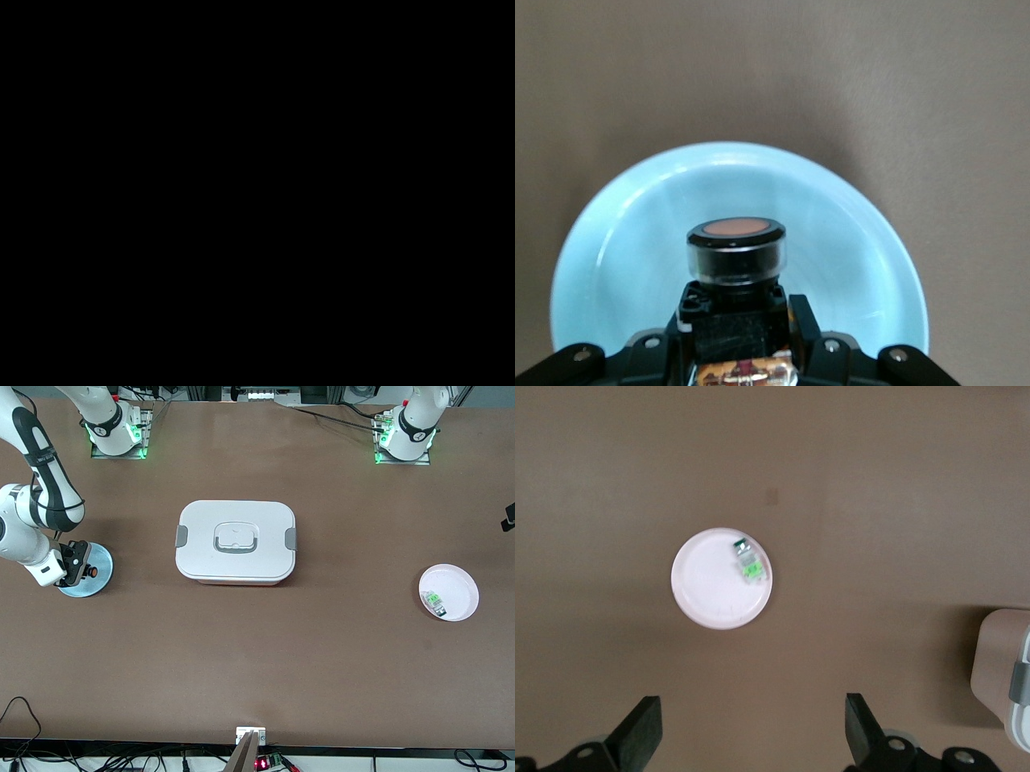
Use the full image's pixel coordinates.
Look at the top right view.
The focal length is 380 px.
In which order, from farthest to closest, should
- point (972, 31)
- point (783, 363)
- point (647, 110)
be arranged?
point (647, 110) > point (972, 31) > point (783, 363)

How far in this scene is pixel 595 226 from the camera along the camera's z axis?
0.186 metres

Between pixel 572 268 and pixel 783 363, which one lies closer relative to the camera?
pixel 783 363

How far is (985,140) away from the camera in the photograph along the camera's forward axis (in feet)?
0.570

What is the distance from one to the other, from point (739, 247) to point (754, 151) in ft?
0.187

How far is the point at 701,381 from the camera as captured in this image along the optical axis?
0.417 ft

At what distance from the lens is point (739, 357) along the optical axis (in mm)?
129

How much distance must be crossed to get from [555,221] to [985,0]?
0.242 metres

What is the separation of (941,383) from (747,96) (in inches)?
5.52

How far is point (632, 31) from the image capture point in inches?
7.27

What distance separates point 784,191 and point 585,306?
121 millimetres

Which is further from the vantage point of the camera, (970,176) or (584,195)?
(584,195)

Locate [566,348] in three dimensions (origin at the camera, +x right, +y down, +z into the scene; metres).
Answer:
(-0.063, 0.047, 0.116)

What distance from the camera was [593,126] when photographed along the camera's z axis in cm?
19.4

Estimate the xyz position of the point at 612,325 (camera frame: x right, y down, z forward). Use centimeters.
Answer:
(-8.6, 7.1, 20.3)

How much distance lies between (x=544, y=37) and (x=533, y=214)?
0.095m

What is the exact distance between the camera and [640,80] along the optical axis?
0.616 ft

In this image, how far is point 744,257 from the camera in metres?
0.129

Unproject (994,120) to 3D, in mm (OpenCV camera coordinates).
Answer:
(103, -34, 172)

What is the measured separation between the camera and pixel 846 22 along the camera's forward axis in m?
0.173

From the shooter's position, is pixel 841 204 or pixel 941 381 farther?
pixel 841 204

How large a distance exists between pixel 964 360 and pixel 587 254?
0.650 ft

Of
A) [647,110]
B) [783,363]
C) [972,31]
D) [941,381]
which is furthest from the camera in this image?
[647,110]
